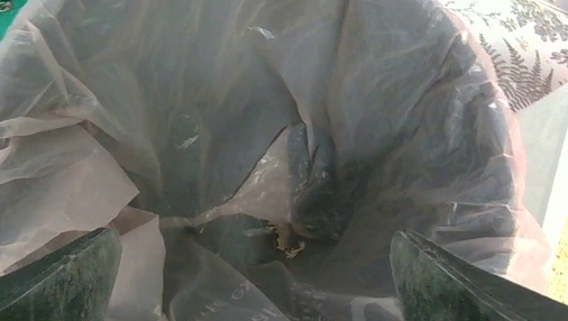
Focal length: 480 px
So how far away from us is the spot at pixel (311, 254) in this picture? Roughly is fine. 40 cm.
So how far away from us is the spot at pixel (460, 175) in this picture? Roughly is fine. 25 cm.
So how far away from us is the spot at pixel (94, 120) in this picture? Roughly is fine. 24 cm.
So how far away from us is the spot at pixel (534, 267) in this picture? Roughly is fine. 23 cm.
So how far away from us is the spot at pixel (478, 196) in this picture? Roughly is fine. 23 cm.
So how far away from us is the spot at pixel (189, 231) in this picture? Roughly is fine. 40 cm.
